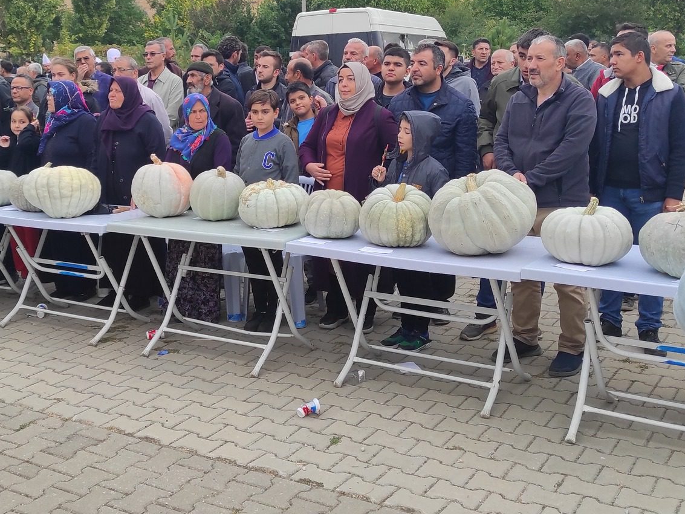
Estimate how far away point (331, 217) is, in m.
4.520
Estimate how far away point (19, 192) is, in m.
5.797
